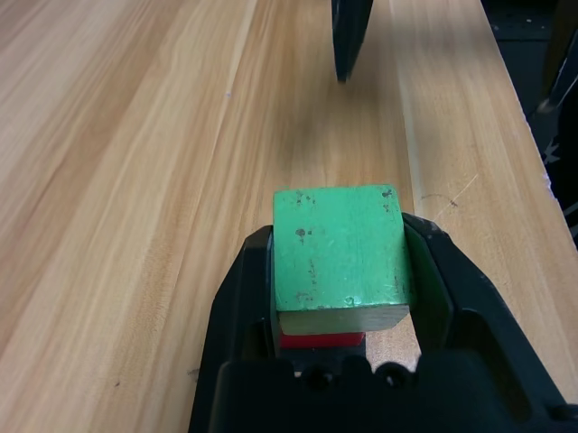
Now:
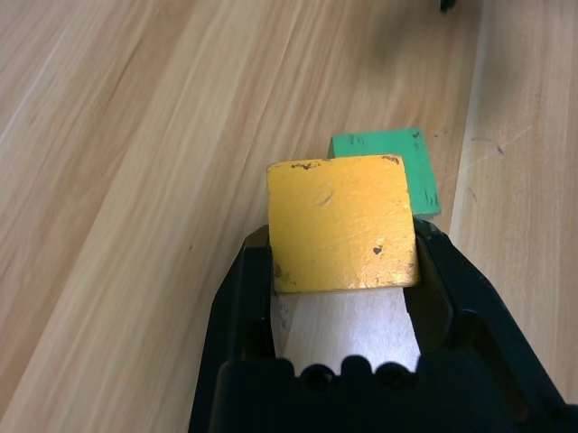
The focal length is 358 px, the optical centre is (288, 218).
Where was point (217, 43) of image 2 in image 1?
[144, 149]
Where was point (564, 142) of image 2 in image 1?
[514, 185]
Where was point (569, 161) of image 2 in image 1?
[526, 201]
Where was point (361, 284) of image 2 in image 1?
moved
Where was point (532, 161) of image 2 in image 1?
[489, 209]
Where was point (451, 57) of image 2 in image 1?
[380, 125]
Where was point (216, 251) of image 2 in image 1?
[149, 377]
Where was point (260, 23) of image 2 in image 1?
[188, 125]
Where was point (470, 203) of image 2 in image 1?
hidden
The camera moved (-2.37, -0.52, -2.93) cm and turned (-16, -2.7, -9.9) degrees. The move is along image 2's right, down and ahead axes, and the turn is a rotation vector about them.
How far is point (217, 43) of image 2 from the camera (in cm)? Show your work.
In image 1: (144, 149)
Lens distortion: small
With the camera's turn undone = (144, 149) rotated by (16, 2.7, 9.9) degrees = (173, 13)
Disparity in x = 173 − 217 = -44 px
Pixels from centre = 173 − 288 = -115 px
Depth = (focal length × move right − pixels from centre × move ahead) / disparity = (358 × (-2.37) − (-115) × (-2.93)) / (-44) = (-848.46 − 336.95) / (-44) = -1185.41 / (-44) = 26.9 cm
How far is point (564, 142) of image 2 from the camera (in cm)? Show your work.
In image 1: (514, 185)
Lens distortion: small
With the camera's turn undone = (514, 185) rotated by (16, 2.7, 9.9) degrees = (563, 122)
Disparity in y = 122 − 142 = -20 px
Pixels from centre = 122 − 218 = -96 px
Depth = (focal length × move down − pixels from centre × move ahead) / disparity = (358 × (-0.52) − (-96) × (-2.93)) / (-20) = (-186.16 − 281.28) / (-20) = -467.44 / (-20) = 23.4 cm
